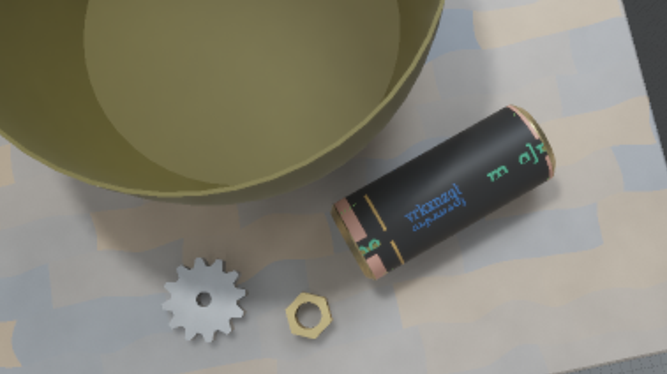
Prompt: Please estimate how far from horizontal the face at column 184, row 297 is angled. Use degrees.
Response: 0

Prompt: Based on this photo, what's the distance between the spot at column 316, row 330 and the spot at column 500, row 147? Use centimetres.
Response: 15.9

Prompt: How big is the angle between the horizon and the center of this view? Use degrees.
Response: 82

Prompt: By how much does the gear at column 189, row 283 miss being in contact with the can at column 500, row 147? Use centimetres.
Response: 6.9

